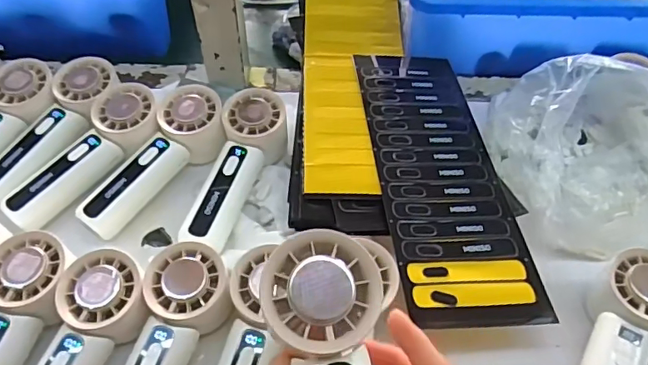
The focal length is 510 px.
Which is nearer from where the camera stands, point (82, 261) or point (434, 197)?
point (82, 261)

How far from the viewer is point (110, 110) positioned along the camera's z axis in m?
0.470

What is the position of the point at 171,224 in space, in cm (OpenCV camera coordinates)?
(-13.5, 3.7, 45.4)

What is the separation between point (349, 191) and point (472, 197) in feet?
0.347

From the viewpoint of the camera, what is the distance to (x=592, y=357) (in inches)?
14.36

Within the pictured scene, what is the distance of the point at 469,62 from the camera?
0.590 m

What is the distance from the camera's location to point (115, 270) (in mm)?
363

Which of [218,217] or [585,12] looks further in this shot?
[585,12]

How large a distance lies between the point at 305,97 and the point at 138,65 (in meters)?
0.217

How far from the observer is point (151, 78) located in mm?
584

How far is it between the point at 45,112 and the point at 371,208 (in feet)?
1.056

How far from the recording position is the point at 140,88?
1.610ft

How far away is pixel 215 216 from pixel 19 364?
170 millimetres

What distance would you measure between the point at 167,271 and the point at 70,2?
14.50 inches

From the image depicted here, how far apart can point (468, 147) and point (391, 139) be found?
73mm

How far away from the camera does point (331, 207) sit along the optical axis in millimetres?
423

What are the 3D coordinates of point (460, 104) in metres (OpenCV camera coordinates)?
(0.138, -0.079, 0.521)

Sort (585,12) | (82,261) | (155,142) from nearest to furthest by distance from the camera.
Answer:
(82,261), (155,142), (585,12)

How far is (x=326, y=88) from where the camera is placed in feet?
1.717

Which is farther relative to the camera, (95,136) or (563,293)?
(95,136)

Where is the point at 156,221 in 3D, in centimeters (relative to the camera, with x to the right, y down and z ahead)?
(-14.9, 3.4, 45.6)

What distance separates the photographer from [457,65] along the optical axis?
1.940ft

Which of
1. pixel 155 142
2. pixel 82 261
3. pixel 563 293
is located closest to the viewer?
pixel 82 261
